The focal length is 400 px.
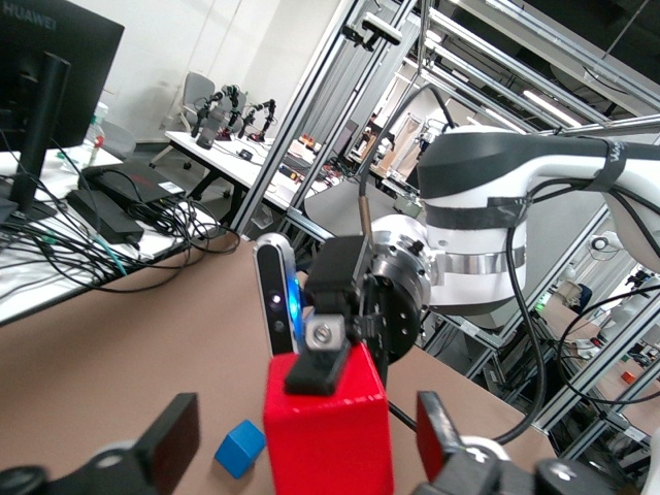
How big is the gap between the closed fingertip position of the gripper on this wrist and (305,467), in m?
0.04

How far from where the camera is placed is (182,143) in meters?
2.09

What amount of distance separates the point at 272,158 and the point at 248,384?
0.74m

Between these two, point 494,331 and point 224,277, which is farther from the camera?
point 494,331

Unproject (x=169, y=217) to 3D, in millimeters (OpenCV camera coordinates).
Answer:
(-468, -100, 1140)

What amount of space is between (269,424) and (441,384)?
1.13m

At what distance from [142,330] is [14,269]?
0.24 metres

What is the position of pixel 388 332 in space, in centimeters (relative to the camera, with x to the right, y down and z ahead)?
(4.8, 7.1, 35.1)

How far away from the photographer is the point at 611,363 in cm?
127.2

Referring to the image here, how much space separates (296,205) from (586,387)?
1.42 meters

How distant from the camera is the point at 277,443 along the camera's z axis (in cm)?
18.1

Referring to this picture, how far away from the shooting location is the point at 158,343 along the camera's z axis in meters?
0.73

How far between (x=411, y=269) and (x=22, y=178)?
82.1cm

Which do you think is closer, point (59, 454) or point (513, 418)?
point (59, 454)

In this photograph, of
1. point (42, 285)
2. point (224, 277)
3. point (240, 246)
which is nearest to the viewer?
point (42, 285)

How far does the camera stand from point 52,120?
30.47 inches

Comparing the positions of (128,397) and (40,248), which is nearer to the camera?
(128,397)

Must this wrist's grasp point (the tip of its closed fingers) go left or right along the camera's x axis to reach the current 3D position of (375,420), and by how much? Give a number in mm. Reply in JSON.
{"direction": "right", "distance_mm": 30}

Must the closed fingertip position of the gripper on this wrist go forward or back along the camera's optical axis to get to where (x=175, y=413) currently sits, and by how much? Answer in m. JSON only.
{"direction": "back", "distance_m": 0.031}

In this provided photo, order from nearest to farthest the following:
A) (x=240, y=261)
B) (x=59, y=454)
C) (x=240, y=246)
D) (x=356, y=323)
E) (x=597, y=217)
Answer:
(x=356, y=323)
(x=59, y=454)
(x=240, y=261)
(x=240, y=246)
(x=597, y=217)

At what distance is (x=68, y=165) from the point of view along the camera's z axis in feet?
3.61

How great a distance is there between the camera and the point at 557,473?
97 millimetres

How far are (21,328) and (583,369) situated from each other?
1524mm

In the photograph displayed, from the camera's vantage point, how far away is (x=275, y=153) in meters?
1.25

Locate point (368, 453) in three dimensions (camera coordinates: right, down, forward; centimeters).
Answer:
(1.6, 9.2, 18.2)

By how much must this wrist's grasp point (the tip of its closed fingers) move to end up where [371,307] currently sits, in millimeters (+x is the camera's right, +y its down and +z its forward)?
(39, -20, 137)

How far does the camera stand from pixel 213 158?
2.13 m
